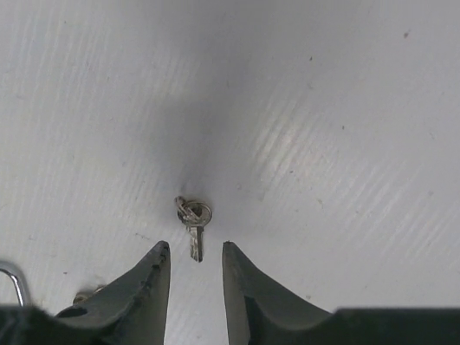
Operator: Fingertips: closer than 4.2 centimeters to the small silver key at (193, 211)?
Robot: Yes
